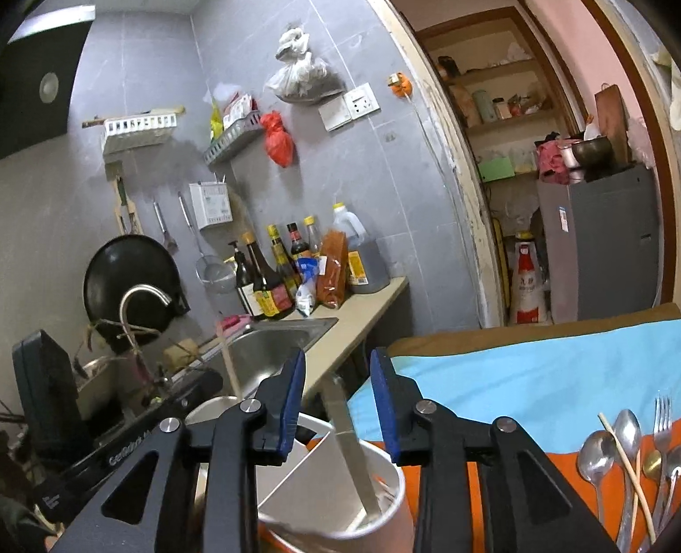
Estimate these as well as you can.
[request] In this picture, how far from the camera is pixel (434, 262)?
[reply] 70.6 cm
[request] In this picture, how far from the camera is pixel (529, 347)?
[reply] 26.2 cm
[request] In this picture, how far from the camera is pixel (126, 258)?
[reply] 56.0 cm
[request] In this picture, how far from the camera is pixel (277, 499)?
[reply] 11.0 cm
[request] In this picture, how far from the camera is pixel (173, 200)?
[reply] 75.0 cm
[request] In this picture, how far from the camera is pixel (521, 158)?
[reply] 141.5 cm
